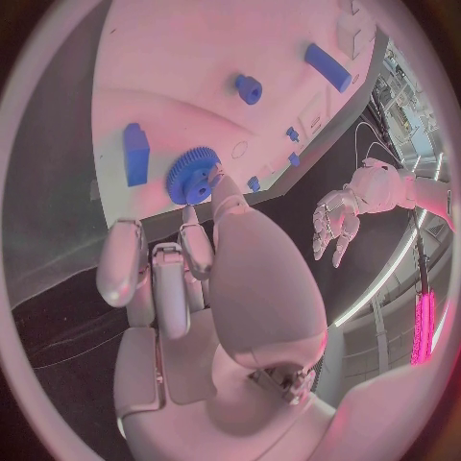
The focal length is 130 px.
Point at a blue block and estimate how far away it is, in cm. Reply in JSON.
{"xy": [135, 155], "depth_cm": 5.5}
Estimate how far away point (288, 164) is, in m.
0.324
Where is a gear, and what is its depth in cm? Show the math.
Position in the image: (194, 175)
Endpoints: (182, 204), (199, 147)
Apparent size = √((199 − 182)² + (204 − 147)²) = 59 px
Physical size ≈ 5.6 cm
Depth = focal length × physical size / apparent size = 130 × 5.6 / 59 = 12.3 cm
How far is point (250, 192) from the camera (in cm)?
32.3
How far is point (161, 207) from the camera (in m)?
0.153
